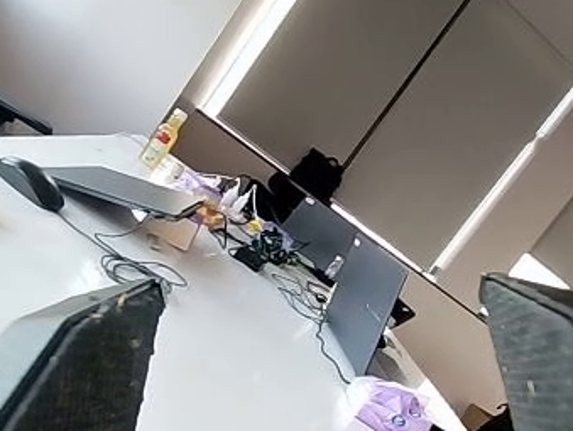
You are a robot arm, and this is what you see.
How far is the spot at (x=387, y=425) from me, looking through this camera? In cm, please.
~76.4 cm
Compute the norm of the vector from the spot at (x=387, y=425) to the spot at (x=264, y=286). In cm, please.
~48.1 cm
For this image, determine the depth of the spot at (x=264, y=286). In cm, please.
~116.8 cm
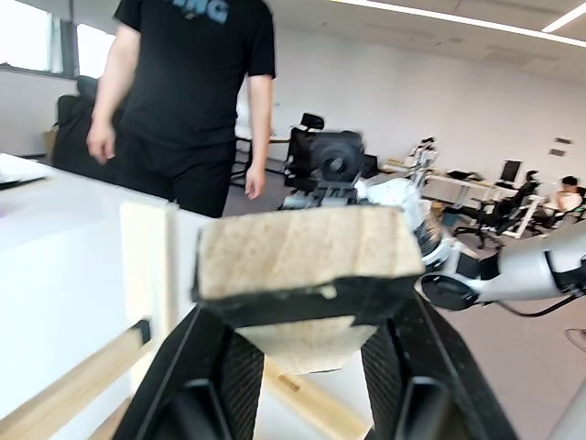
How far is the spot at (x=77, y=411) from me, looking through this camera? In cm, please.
~17.4 cm
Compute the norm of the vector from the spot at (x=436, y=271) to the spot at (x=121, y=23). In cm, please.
~110.1 cm
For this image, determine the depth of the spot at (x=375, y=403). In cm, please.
~7.7 cm
